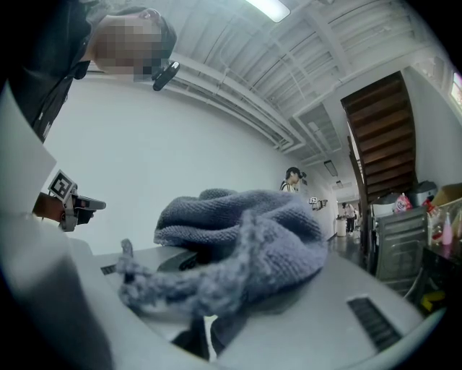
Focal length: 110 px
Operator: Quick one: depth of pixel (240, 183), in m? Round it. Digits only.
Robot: 1.31
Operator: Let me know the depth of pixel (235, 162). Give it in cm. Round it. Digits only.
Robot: 135
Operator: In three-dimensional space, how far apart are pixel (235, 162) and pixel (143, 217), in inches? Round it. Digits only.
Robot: 44
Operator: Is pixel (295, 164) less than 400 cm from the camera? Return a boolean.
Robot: True
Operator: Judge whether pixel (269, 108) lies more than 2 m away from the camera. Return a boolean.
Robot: False
